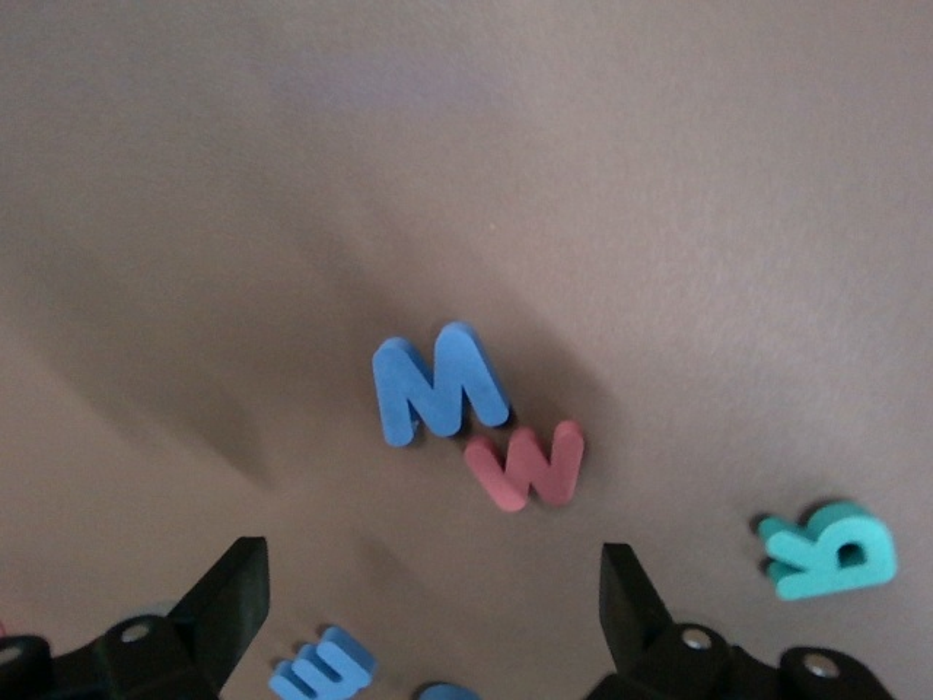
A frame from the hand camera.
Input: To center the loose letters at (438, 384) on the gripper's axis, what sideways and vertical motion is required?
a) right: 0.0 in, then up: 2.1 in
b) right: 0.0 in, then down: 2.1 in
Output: a) right: 0.0 in, then up: 2.1 in
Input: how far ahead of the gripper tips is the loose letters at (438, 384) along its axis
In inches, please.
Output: 0.2 in
